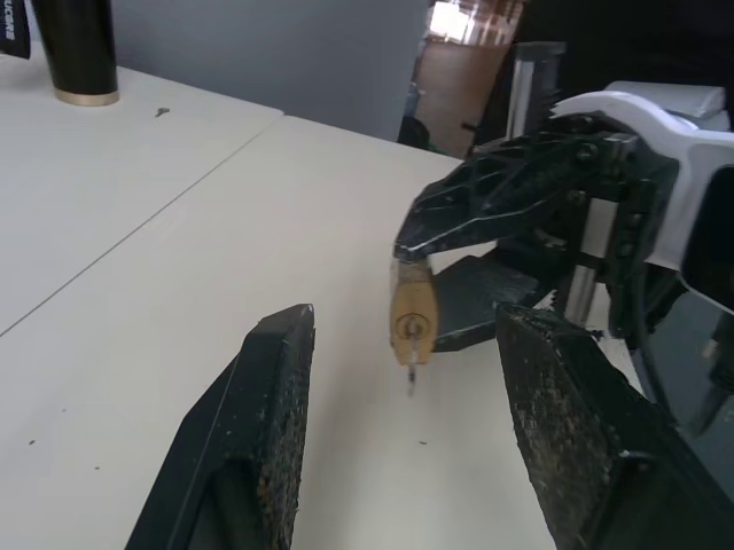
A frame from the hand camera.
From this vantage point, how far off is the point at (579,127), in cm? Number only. 14.2
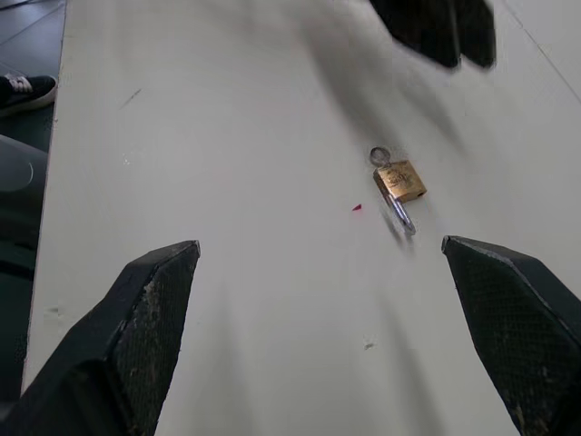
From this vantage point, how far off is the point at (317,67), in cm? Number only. 26.3
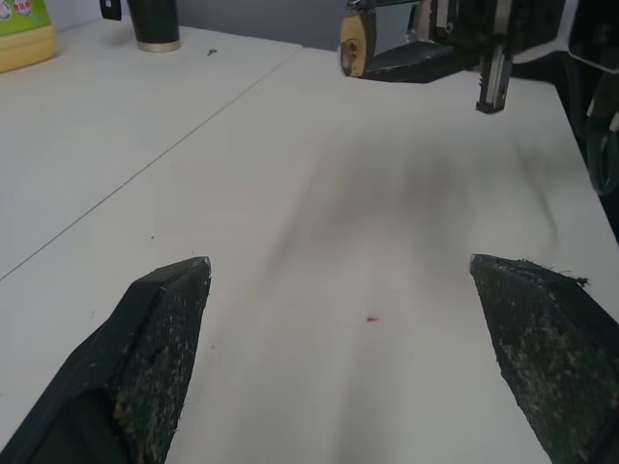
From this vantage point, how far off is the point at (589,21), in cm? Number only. 16.8
